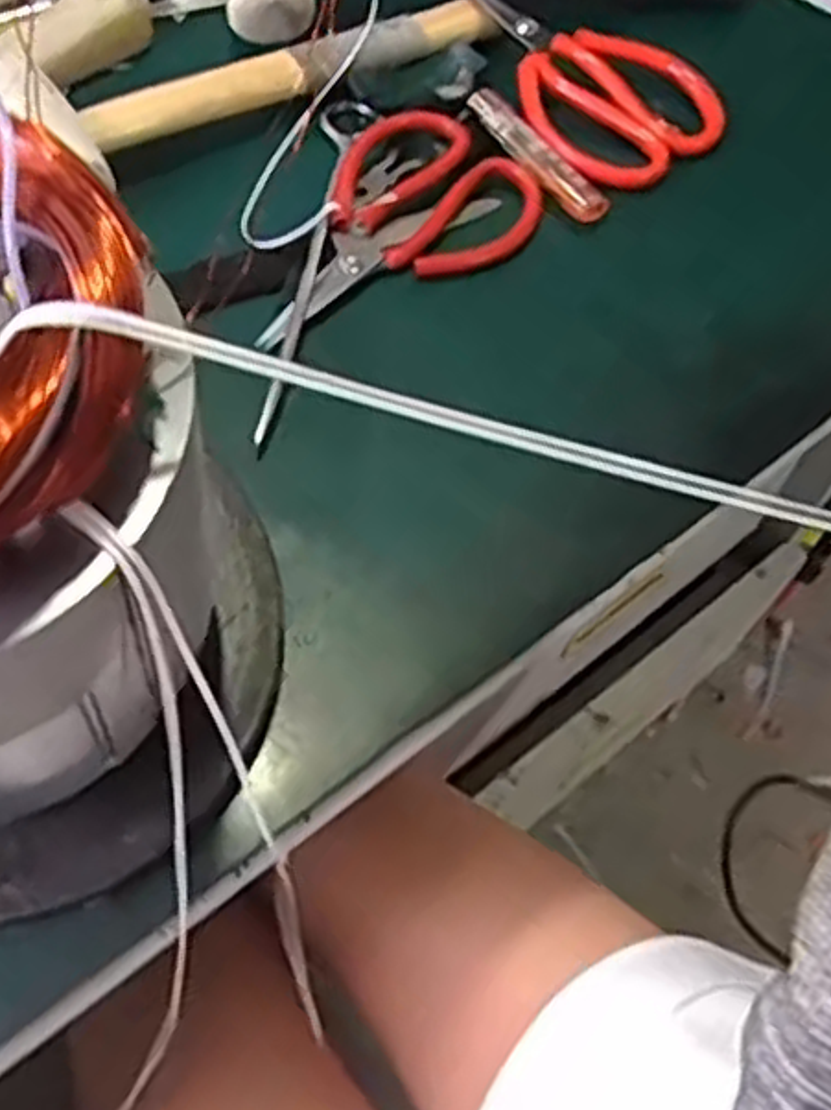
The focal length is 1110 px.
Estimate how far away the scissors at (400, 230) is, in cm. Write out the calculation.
Opposite edges: (261, 337), (543, 215)
True span parallel to the image plane ≈ 14.1 cm
Apparent span = √((543 - 261)² + (337 - 215)²) = 307 px
Depth = focal length × true span / apparent span = 1110 × 14.1 / 307 = 51.0 cm
